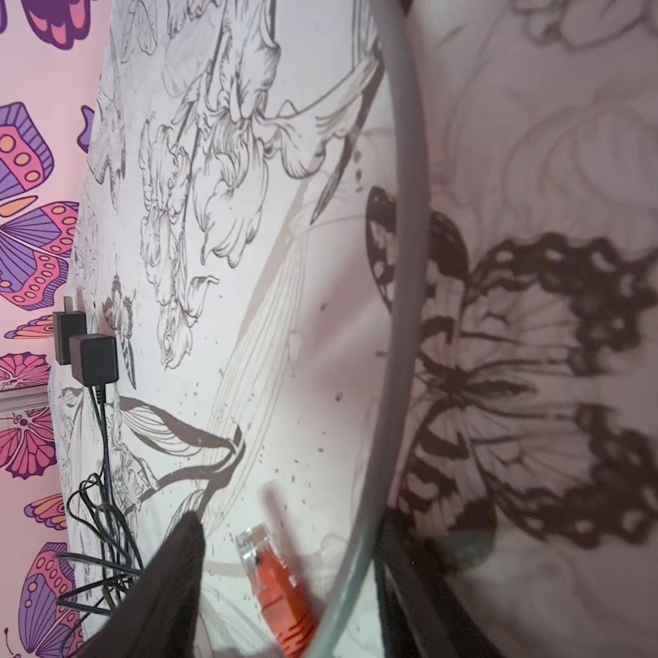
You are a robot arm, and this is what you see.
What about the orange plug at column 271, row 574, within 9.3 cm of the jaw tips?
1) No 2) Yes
2) Yes
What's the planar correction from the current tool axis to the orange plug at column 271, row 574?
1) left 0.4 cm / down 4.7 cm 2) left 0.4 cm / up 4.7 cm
1) left 0.4 cm / down 4.7 cm
